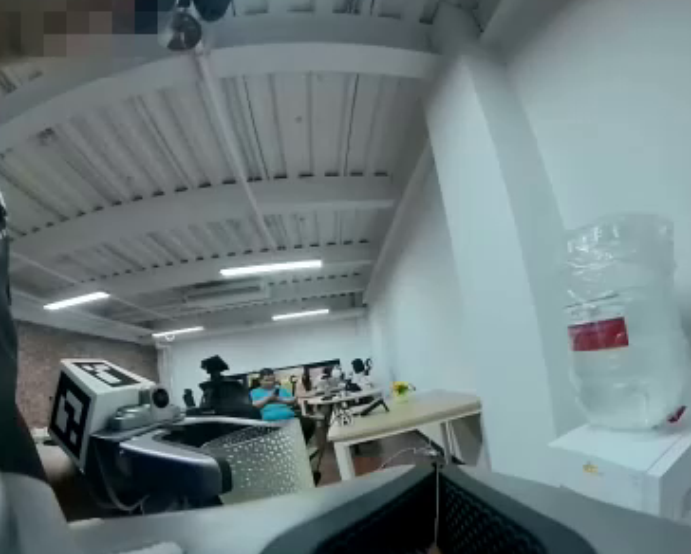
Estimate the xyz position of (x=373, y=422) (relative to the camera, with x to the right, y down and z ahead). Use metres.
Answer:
(0.120, 0.818, 1.512)

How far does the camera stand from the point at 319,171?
8.551 feet

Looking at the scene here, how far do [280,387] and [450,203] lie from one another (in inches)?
109.25

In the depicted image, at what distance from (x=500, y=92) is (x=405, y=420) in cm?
170.1

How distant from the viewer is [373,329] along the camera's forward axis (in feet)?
14.415

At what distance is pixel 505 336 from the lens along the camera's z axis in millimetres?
916

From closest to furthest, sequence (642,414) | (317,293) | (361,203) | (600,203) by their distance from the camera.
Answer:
(642,414)
(600,203)
(361,203)
(317,293)

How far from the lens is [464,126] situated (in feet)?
3.800

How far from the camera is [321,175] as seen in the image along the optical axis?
265.2 cm

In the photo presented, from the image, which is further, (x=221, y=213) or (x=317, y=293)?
(x=317, y=293)

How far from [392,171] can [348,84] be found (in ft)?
3.233

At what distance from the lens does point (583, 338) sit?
17.14 inches

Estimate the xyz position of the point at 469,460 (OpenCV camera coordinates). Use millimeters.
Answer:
(852, 1366, 1711)

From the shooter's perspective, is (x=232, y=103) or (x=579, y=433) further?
(x=232, y=103)

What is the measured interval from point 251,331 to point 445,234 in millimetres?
3652

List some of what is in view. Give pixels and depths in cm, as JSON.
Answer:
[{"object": "dispenser", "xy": [636, 444], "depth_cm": 30.5}]

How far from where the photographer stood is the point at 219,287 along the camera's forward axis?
162.36 inches

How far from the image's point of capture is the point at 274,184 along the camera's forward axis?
2.598m
